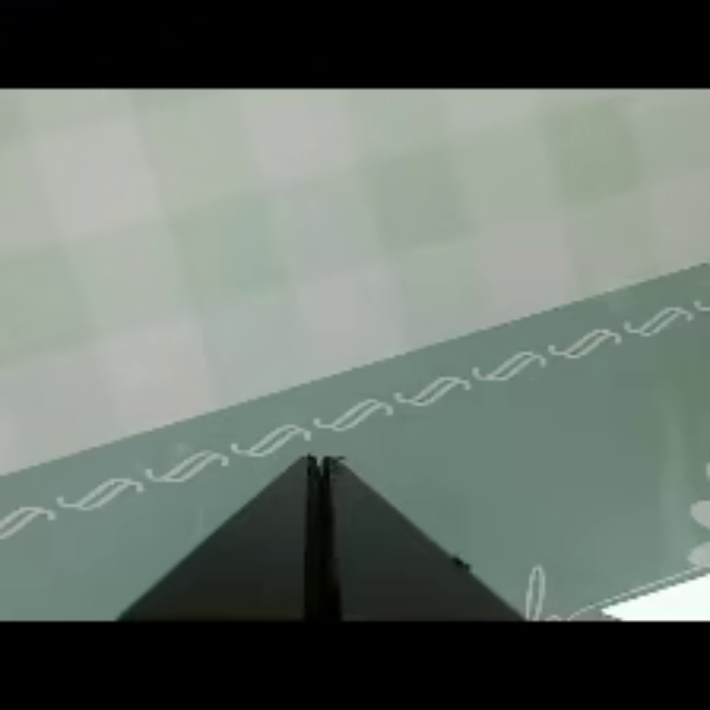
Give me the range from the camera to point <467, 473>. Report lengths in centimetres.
Around 32.1 cm.
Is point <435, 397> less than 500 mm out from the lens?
Yes
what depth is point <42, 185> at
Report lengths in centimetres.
Point <42, 185> sits about 28.4 cm away.
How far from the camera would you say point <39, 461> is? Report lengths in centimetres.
Roughly 29.3 cm from the viewpoint.
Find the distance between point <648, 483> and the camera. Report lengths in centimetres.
About 33.5 cm.
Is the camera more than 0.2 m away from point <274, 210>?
Yes
